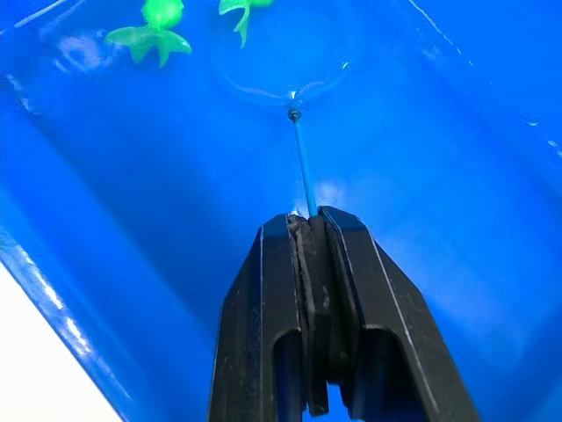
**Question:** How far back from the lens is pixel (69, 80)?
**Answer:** about 15 centimetres

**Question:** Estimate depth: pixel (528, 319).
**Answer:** about 15 centimetres

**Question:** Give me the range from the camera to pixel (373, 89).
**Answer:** about 17 centimetres

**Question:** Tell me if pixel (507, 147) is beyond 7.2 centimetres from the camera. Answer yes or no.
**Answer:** yes

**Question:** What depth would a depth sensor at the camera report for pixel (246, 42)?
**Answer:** about 16 centimetres

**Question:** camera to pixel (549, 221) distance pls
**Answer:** about 16 centimetres

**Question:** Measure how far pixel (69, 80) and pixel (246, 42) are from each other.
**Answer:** about 8 centimetres

